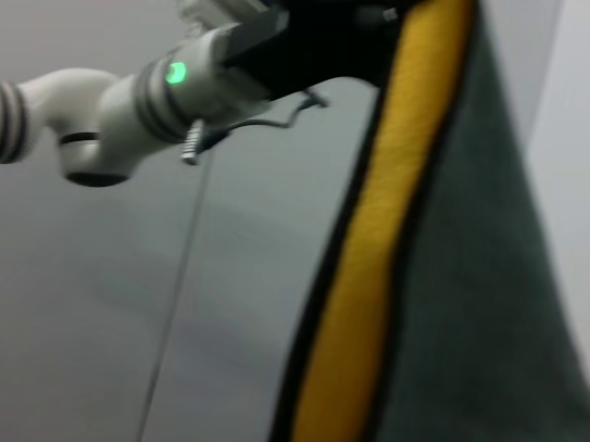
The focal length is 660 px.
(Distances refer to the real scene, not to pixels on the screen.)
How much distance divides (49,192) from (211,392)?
0.280 m

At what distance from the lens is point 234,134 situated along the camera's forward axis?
30.28 inches

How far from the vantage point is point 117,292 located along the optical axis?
2.358 feet

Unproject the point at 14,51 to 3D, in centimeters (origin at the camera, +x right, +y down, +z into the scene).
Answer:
(-28.5, -17.2, 69.1)

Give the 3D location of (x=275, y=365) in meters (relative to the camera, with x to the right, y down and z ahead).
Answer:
(-0.023, 0.171, 0.778)

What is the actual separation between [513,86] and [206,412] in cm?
59.9

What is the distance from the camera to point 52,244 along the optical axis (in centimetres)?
69.8

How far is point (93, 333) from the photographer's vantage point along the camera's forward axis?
70.9 centimetres

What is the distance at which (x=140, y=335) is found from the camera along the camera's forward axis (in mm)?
726

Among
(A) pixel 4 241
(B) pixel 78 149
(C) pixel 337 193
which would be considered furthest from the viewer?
(C) pixel 337 193

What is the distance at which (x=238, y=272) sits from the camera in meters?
0.765

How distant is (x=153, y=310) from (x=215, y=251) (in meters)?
0.094

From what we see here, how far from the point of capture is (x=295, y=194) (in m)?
0.794

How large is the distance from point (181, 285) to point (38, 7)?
32.6cm

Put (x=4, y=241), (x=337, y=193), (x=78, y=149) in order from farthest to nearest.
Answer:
(x=337, y=193), (x=4, y=241), (x=78, y=149)

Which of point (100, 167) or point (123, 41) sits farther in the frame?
point (123, 41)

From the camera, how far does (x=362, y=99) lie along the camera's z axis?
2.734 ft

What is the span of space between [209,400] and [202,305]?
0.107 m

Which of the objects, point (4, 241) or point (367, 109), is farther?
point (367, 109)

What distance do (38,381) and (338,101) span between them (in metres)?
0.465

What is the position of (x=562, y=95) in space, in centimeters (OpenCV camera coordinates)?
(35.5, -16.8, 87.1)

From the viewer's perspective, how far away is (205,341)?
0.749m
